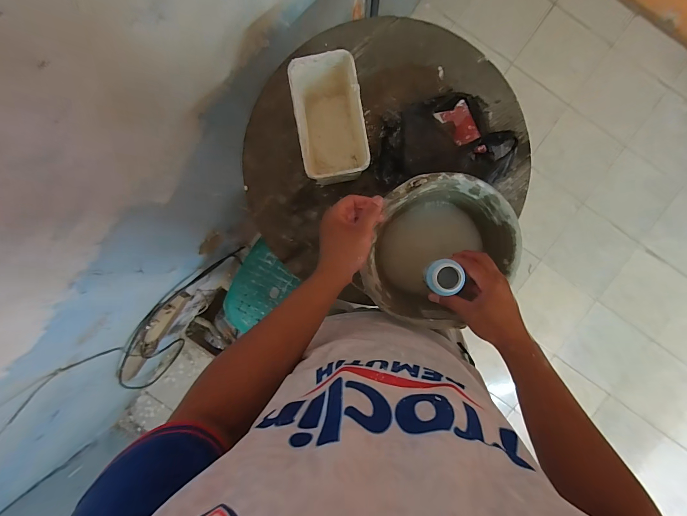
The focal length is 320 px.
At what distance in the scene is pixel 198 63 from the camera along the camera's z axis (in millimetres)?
541

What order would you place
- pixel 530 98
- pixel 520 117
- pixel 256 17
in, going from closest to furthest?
pixel 256 17 → pixel 520 117 → pixel 530 98

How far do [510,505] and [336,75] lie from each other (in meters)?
0.659

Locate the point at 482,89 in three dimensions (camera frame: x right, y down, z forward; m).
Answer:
(0.285, -0.345, 0.661)

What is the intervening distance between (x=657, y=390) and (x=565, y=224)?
2.771 feet

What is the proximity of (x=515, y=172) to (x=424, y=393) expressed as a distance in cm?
55.0

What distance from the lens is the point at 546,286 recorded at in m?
1.456

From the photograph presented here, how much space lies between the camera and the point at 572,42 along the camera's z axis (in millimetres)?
1457

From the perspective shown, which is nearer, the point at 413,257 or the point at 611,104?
the point at 413,257

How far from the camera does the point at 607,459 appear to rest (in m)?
0.363

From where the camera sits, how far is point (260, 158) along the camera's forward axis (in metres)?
0.649

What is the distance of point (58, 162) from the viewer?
17.58 inches

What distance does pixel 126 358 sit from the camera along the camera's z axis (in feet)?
3.284

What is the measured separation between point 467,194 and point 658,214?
1519 millimetres

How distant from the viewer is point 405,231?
2.000 ft

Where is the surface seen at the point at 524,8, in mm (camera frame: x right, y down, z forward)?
(810, -1116, 1443)

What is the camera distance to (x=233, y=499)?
19.3 centimetres

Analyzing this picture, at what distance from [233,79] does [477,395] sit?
27.35 inches

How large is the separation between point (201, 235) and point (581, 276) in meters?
1.586

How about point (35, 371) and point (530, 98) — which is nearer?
point (35, 371)

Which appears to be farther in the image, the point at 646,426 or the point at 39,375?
the point at 646,426

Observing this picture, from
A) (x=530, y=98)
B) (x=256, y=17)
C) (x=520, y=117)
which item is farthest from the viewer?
(x=530, y=98)

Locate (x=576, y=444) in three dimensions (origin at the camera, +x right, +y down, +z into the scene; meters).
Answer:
(0.273, 0.219, 0.379)
